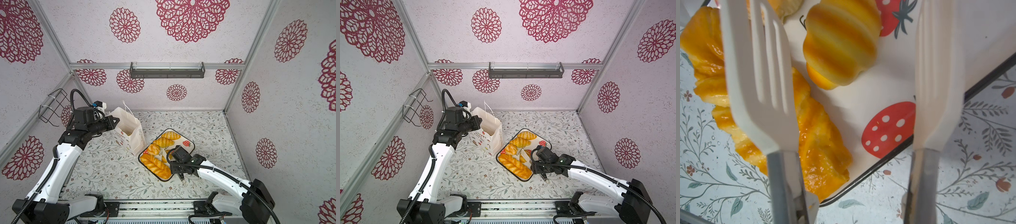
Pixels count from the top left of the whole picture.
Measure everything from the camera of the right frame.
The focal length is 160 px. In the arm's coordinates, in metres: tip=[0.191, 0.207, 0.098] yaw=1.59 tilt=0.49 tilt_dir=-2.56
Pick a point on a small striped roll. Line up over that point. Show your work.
Small striped roll: at (842, 35)
Spot straight below the gripper: (873, 171)
Error right in the image ≈ -0.018 m
Error up in the image ≈ 0.109 m
Image right, in the arm's axes = (cos(yaw), sin(yaw)) = (cos(1.59), sin(1.59)) = (-0.019, 1.000)
Image up, in the arm's axes = (-sin(yaw), cos(yaw)) = (-1.000, -0.019)
Move = error right × image right + error up × image up = -0.018 × (-0.019, 1.000) + 0.109 × (-1.000, -0.019) = (-0.109, -0.020) m
Target = tip + move = (0.191, 0.207) + (-0.109, -0.020) = (0.082, 0.187) m
Length of the move = √((-0.109)² + (-0.020)²) = 0.111 m
Lined up already (within 0.02 m)? 0.111 ≥ 0.02, so no
